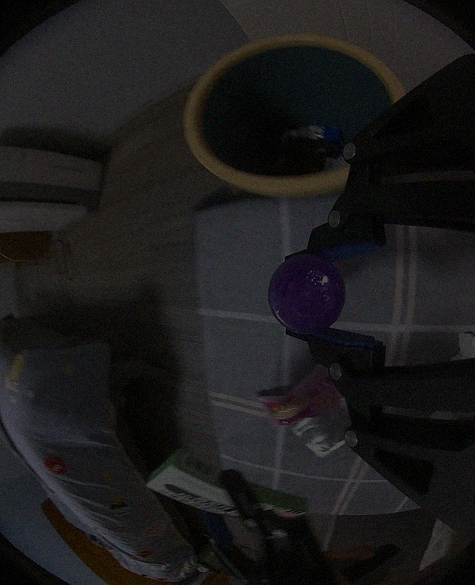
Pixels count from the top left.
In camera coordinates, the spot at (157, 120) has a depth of 55 cm.
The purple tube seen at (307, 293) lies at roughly 9 cm from the camera.
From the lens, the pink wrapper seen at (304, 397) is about 22 cm away.
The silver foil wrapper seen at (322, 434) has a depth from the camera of 23 cm.
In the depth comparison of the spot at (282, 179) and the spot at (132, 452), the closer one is the spot at (282, 179).
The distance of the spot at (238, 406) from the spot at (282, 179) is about 27 cm.
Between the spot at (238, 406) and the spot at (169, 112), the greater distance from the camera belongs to the spot at (169, 112).
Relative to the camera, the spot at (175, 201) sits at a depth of 55 cm.
